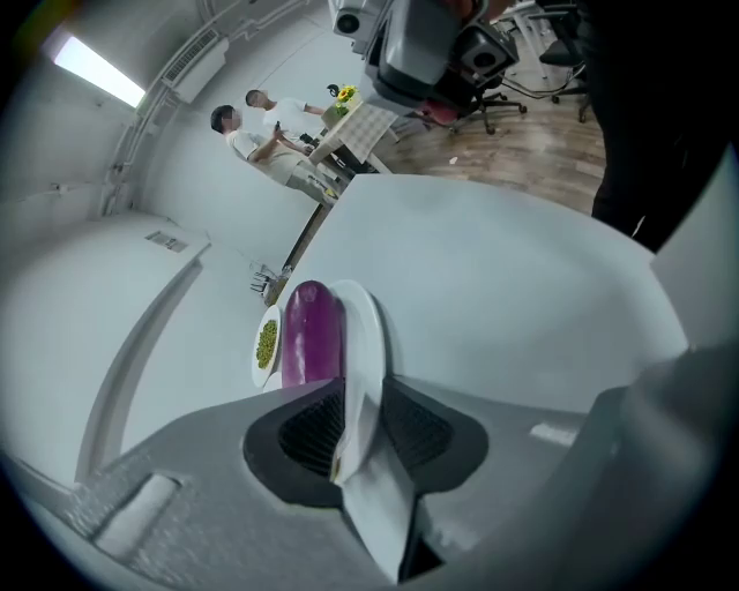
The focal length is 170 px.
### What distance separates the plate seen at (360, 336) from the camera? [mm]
About 138 mm.

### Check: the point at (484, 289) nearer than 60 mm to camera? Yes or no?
No

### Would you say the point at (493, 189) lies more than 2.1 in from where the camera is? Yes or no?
Yes

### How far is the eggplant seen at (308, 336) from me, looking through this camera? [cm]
Maybe 13.0 cm.

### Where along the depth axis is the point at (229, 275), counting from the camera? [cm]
Roughly 216.2 cm.

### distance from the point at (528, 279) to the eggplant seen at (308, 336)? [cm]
They're about 14.9 cm apart.

